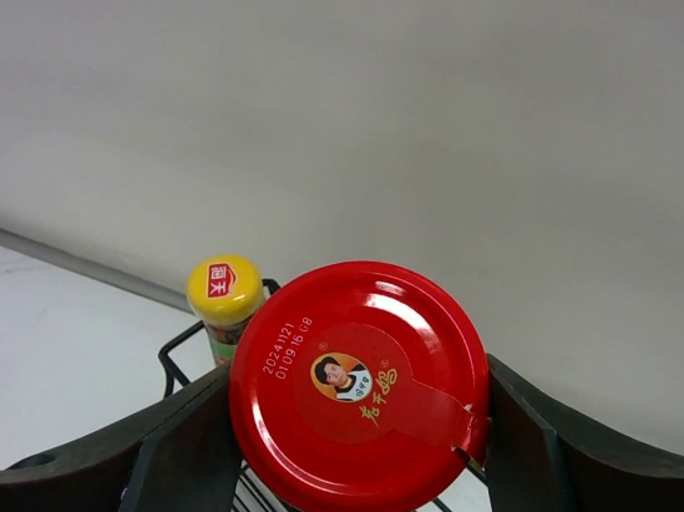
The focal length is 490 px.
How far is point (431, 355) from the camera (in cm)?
12.2
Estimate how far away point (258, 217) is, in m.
0.455
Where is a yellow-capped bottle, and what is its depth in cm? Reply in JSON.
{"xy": [224, 285], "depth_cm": 21.5}
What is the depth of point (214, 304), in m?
0.213
